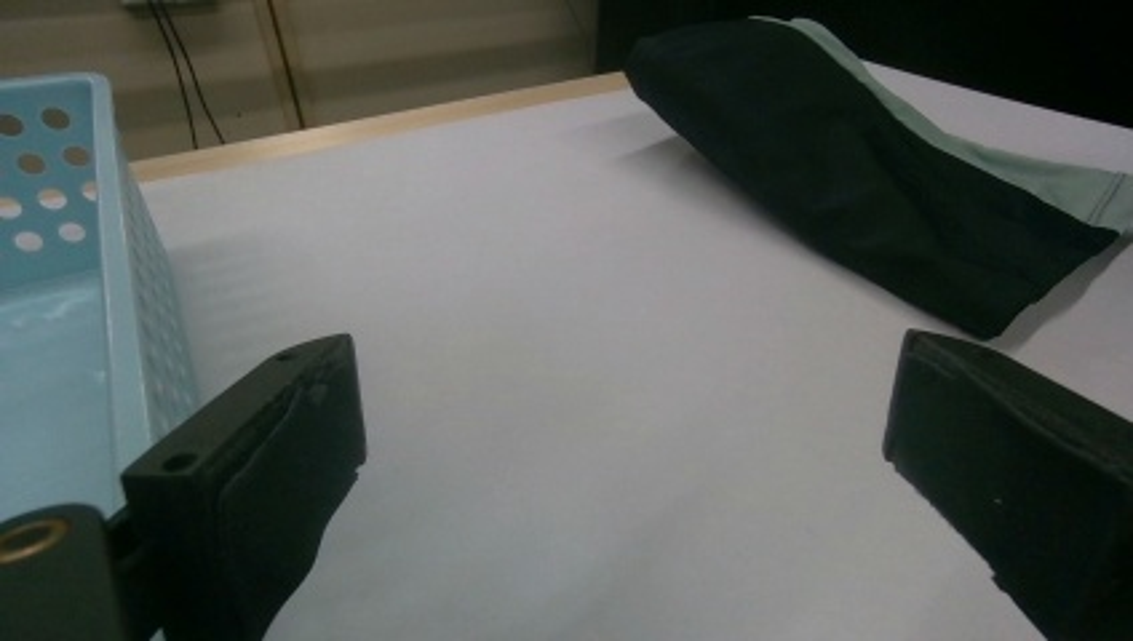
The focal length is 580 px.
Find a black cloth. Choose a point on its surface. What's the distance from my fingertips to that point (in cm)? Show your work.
Where the fingertips would meet: pixel (620, 353), depth ≈ 11.2 cm
Black cloth: pixel (901, 212), depth ≈ 28.4 cm
Forward = object depth − fingertip depth = 28.4 − 11.2 = 17.2 cm
Right of the fingertips ≈ 15.6 cm
Down from the fingertips ≈ -5.9 cm
Distance = √(forward² + right² + down²) = √(17.2² + 15.6² + (-5.9)²) = 24.0 cm
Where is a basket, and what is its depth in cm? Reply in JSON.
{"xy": [73, 367], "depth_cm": 21.5}
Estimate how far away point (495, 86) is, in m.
1.671
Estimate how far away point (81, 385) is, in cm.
20.8
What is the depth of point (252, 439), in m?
0.066
